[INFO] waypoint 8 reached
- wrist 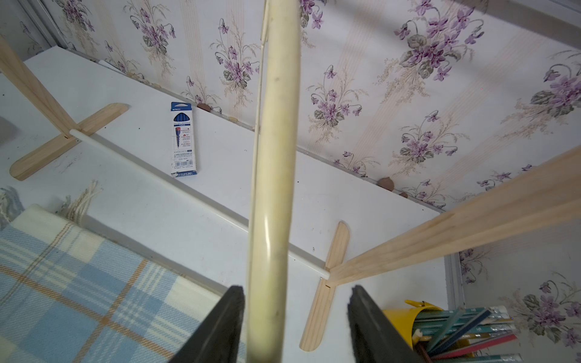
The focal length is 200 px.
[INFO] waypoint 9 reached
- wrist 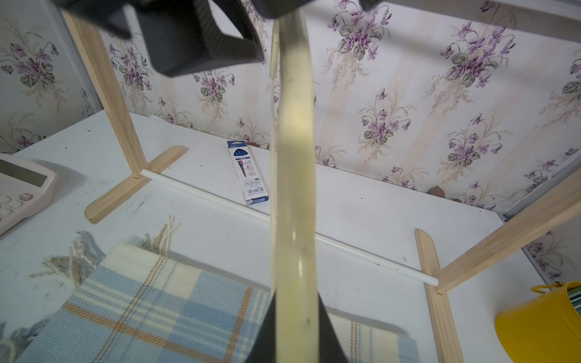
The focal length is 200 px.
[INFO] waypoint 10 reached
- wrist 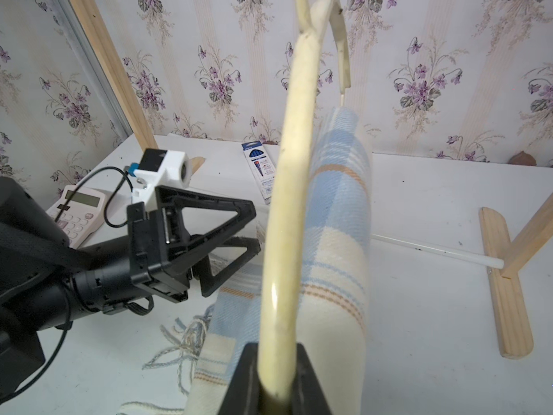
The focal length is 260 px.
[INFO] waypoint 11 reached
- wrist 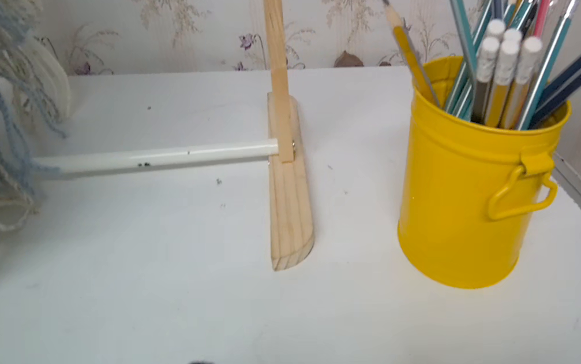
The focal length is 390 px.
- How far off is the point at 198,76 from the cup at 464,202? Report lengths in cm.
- Approximately 39.0 cm.
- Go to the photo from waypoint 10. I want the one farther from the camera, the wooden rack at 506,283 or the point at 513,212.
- Probably the point at 513,212.
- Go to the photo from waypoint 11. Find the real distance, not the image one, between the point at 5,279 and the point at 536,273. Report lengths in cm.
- Roughly 33.7 cm in a straight line.
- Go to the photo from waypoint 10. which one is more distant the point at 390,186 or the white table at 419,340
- The point at 390,186 is the farther one.
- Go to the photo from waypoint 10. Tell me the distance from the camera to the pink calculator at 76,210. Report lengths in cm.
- 51.3 cm.
